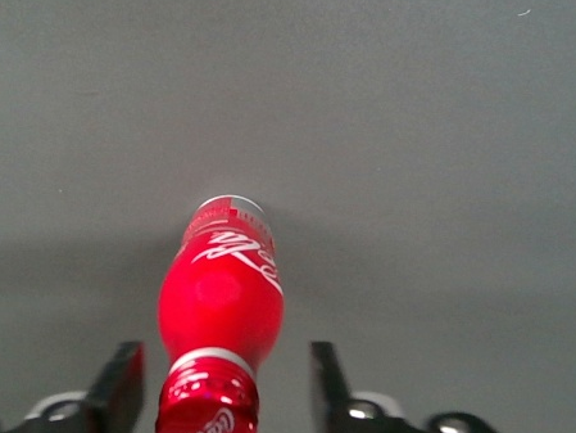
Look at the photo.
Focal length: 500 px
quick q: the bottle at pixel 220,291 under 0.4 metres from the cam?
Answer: yep
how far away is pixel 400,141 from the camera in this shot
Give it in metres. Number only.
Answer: 0.304
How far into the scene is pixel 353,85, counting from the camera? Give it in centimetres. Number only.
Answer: 29.2
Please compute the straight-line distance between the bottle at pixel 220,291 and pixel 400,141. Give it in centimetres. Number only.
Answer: 18.0
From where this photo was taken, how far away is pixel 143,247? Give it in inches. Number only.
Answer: 12.0
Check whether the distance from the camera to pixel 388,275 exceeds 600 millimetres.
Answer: nope
